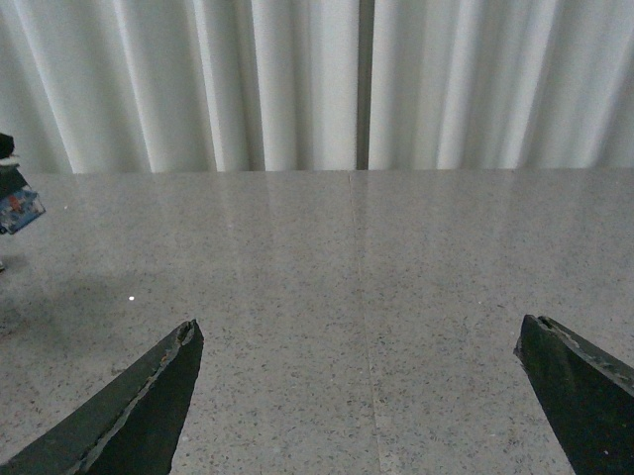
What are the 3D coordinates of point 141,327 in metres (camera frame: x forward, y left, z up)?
(0.339, 0.152, -0.074)

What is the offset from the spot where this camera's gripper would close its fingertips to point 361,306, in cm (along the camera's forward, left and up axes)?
(26.0, -3.2, -3.6)

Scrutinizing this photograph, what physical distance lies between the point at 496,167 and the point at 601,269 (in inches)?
12.91

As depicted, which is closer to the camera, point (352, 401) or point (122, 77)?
point (352, 401)

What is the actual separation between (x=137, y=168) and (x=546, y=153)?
73.8 centimetres

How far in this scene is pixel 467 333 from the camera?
329 millimetres

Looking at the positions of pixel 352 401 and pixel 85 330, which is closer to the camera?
pixel 352 401

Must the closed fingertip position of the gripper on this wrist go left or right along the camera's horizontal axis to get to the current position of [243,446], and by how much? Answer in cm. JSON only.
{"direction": "left", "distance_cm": 5.4}

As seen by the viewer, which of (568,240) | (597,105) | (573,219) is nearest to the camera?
(568,240)

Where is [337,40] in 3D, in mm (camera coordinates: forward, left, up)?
(584, -30, 301)

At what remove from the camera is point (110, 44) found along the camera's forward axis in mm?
609

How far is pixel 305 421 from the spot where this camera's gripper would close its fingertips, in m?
0.187

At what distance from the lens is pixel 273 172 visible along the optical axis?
65.4cm

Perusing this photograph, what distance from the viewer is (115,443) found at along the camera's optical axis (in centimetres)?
6.4

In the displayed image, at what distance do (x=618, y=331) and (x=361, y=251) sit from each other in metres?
0.243

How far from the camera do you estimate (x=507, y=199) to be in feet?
1.829

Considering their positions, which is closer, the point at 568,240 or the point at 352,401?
the point at 352,401

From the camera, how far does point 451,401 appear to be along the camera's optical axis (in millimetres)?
271

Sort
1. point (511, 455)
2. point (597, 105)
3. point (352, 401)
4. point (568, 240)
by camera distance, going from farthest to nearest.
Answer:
point (597, 105) → point (568, 240) → point (352, 401) → point (511, 455)

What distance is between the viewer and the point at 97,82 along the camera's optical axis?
0.635 metres

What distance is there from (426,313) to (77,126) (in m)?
0.630

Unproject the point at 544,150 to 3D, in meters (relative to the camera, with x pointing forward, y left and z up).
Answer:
(0.686, -0.398, 0.160)

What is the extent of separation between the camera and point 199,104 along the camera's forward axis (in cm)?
67.1

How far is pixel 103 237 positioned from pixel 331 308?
301 mm

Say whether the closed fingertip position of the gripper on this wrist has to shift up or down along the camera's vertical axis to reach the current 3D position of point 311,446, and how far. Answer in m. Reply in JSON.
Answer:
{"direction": "down", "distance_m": 0.105}

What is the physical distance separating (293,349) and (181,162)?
49.7cm

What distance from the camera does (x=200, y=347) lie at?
10.0 centimetres
